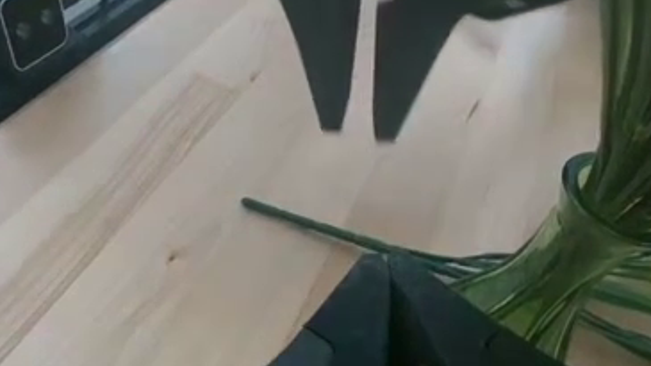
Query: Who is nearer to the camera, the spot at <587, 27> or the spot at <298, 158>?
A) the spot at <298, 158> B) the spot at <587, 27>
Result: A
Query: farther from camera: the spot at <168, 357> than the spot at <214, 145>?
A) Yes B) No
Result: B
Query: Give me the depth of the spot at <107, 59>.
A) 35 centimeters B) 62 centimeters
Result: A
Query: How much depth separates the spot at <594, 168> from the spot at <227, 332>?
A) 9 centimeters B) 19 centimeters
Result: A
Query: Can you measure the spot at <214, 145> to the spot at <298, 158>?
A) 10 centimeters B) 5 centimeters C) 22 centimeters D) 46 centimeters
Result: B
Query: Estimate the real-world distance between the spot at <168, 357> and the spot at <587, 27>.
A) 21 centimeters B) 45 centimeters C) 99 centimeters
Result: B
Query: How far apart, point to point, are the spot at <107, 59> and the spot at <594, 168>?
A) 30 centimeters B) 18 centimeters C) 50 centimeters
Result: A
